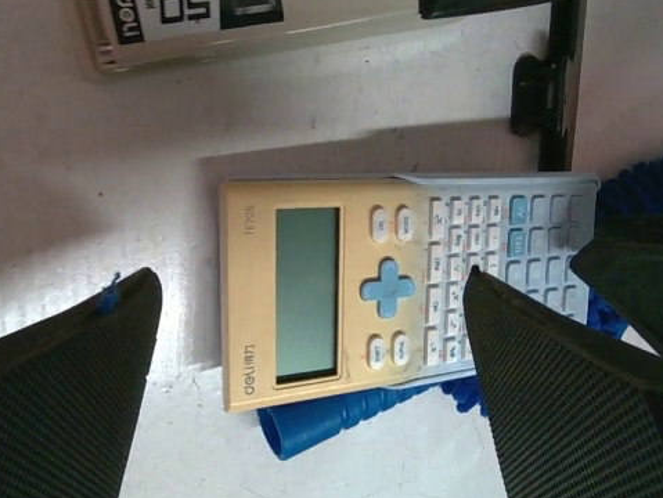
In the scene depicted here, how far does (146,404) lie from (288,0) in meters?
0.141

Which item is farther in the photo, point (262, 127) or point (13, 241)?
point (262, 127)

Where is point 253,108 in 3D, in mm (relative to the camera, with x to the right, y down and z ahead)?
(-26, -47, 179)

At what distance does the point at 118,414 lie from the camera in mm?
123

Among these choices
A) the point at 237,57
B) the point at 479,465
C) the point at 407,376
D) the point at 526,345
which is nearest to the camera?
the point at 526,345

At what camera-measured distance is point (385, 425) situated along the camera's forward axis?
0.868 ft

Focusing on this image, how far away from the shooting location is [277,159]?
0.190 meters

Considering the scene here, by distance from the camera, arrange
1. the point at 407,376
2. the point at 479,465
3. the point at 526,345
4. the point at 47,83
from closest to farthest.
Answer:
the point at 526,345
the point at 47,83
the point at 407,376
the point at 479,465

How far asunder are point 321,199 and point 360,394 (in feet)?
0.268

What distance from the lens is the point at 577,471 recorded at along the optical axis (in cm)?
9.4

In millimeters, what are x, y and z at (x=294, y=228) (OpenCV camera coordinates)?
(-12, -7, 180)

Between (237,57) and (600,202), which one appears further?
(600,202)

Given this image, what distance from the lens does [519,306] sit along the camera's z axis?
0.119 m

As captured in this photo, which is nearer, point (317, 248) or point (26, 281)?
point (26, 281)

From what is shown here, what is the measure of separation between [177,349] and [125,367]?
0.066 meters

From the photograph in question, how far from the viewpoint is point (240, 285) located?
17.5cm

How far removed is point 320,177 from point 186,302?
66 mm

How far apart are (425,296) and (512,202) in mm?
51

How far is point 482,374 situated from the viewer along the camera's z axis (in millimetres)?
136

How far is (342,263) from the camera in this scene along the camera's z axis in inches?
7.40

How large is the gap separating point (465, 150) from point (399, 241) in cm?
6.9

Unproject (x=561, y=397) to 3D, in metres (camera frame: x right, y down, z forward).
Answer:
(0.040, 0.026, 0.098)

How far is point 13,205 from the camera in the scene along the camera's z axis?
148mm
